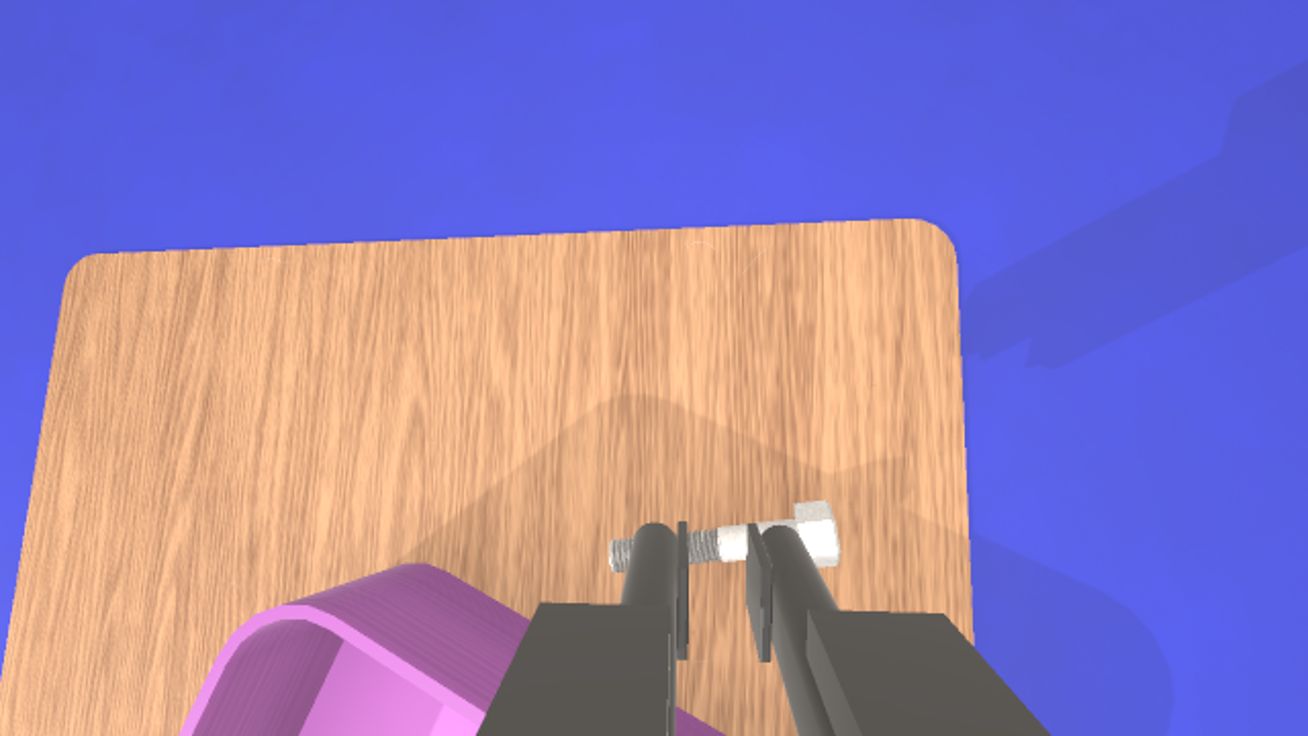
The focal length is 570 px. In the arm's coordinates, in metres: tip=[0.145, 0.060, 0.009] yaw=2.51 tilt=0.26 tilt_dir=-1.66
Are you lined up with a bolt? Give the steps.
Bolt: at (732, 538)
Going straight down, the gripper lands at: (727, 532)
Offset right in the image ≈ 0.002 m
Offset up in the image ≈ -0.001 m
Image right, in the arm's axes = (cos(yaw), sin(yaw)) = (cos(2.51), sin(2.51)) = (-0.807, 0.590)
Image up, in the arm's axes = (-sin(yaw), cos(yaw)) = (-0.590, -0.807)
Move = offset right · image right + offset up · image up = 0.002 · (-0.807, 0.590) + (-0.001) · (-0.590, -0.807) = (-0.001, 0.002) m
Goal = tip + move = (0.145, 0.060) + (-0.001, 0.002) = (0.144, 0.062) m
Distance to move = √((-0.001)² + 0.002²) = 0.002 m
Lined up (within 0.02 m)? 0.002 < 0.02, so yes
